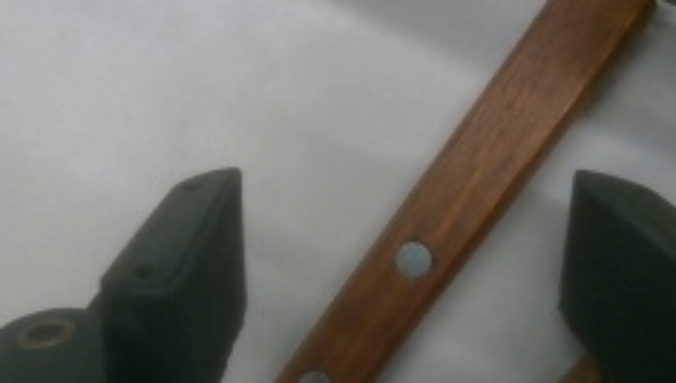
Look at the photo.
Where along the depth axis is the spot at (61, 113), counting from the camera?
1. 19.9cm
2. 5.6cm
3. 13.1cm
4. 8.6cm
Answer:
3. 13.1cm
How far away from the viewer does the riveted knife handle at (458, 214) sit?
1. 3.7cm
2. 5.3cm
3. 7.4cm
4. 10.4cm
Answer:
4. 10.4cm
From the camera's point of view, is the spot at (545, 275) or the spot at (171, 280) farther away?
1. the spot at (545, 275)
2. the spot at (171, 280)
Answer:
1. the spot at (545, 275)
